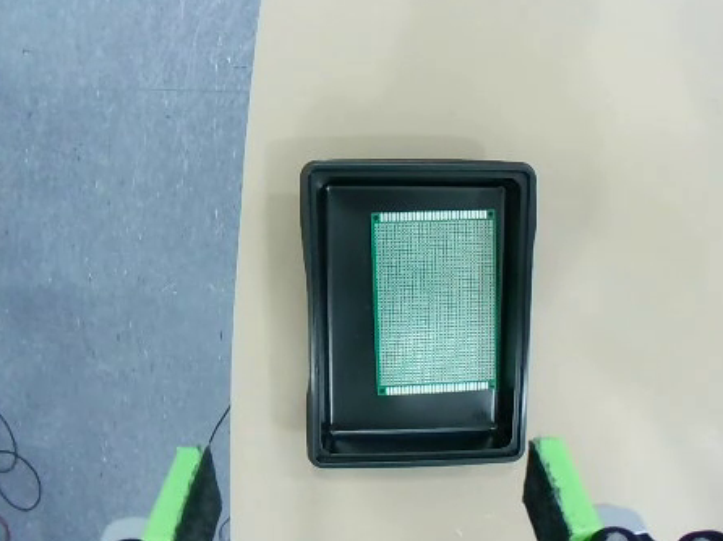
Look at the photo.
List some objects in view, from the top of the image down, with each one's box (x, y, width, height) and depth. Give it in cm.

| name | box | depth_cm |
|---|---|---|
| black plastic tray | [300, 160, 235, 308] | 38.1 |
| green perforated circuit board | [371, 211, 127, 184] | 36.8 |

